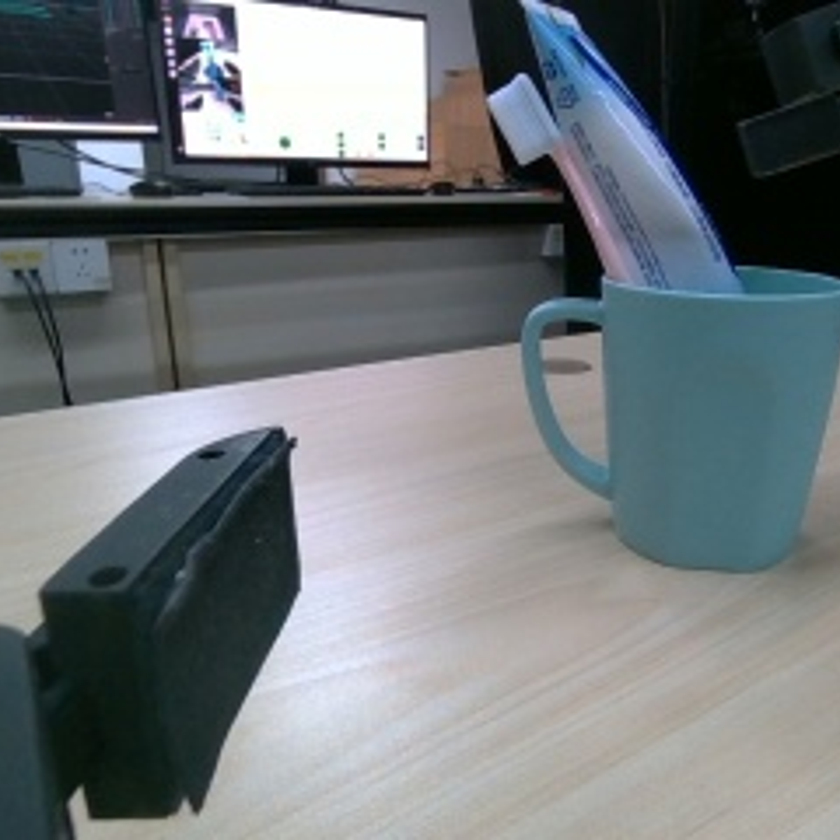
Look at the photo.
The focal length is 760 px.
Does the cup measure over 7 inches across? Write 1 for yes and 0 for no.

0

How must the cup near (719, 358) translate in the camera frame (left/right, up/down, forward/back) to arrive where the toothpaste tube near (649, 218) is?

0.7 inches left, then 2.0 inches up, then 0.8 inches forward

